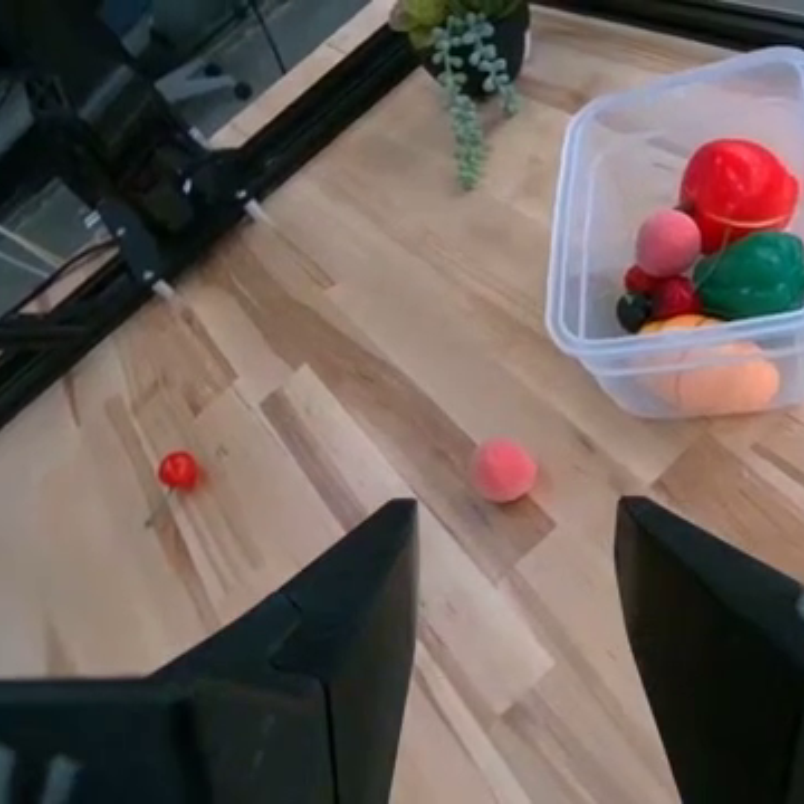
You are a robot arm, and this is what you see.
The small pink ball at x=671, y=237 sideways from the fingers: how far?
Right 0.095 m.

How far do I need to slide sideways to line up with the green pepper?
Right 0.125 m.

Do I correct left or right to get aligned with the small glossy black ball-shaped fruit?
Right.

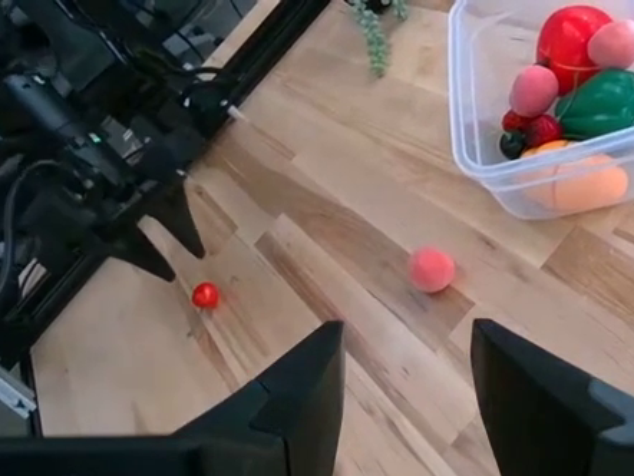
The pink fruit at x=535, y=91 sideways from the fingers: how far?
Right 0.101 m.

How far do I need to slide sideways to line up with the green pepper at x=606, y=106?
Right 0.134 m.

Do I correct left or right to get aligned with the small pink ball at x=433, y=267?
Right.

